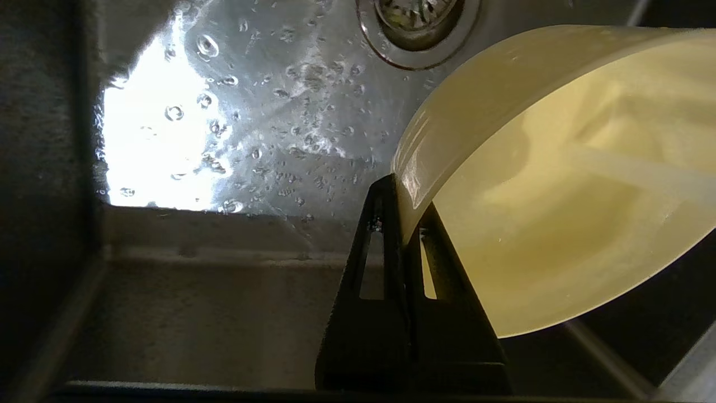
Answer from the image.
the spot at pixel column 285, row 351 observed depth (centimeters): 29.5
viewer distance to the spot at pixel column 277, row 93 (centimeters): 31.7
the spot at pixel column 5, row 271 or the spot at pixel column 251, row 132 farther away: spot at pixel column 251, row 132
